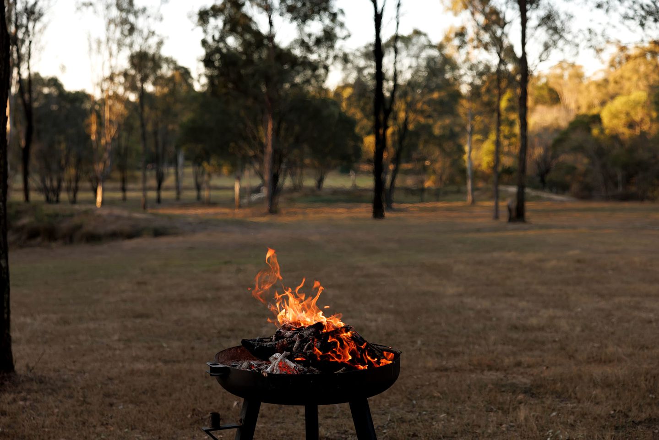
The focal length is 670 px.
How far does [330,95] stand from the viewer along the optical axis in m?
58.1

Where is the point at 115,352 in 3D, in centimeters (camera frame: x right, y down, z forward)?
(-280, 172, 876)

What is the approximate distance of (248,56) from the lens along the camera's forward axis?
44.0 m

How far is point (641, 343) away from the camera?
909 centimetres

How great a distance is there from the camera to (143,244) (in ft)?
82.5

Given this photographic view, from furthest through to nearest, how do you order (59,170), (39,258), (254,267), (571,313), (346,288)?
(59,170)
(39,258)
(254,267)
(346,288)
(571,313)

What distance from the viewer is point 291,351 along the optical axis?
4262 mm

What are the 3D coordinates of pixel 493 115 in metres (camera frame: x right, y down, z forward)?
(15.28, -9.76, 62.59)

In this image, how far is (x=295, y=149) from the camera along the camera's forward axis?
55719mm

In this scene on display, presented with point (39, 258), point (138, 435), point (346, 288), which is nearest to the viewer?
point (138, 435)

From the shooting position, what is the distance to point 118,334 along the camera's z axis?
32.3 feet

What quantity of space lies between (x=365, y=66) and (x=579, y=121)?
86.5ft

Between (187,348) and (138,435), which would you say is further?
(187,348)

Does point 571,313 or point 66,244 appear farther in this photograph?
point 66,244

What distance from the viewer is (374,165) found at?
125ft

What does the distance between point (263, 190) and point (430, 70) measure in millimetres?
30100

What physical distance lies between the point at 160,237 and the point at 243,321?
1774cm

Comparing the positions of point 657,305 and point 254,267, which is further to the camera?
point 254,267

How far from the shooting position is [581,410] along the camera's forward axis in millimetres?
6477

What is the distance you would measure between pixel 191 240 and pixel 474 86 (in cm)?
3055

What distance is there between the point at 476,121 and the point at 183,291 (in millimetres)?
51331

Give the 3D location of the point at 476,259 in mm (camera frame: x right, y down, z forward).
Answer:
(4154, 1110, 19031)

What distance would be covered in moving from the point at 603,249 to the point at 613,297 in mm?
8821
